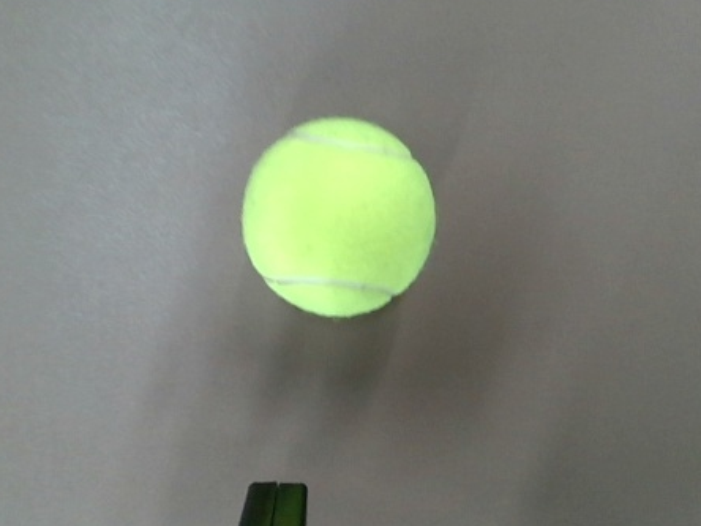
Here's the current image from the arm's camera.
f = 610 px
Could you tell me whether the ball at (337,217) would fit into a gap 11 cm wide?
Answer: Yes
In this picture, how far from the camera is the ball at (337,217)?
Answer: 182 mm
